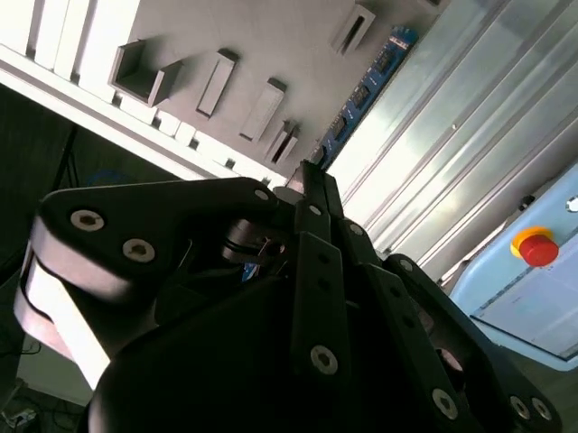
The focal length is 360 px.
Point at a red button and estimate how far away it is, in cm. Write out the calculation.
Location: (538, 250)
Edges: (530, 237), (547, 263)
Size in the image = √((547 - 530)² + (263 - 237)²) = 31 px
Actual size ≈ 2.8 cm
Depth = focal length · actual size / size in the image = 360 · 2.8 / 31 = 32.5 cm
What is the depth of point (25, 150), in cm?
127.6
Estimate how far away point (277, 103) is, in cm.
30.5
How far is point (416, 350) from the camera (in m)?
0.079
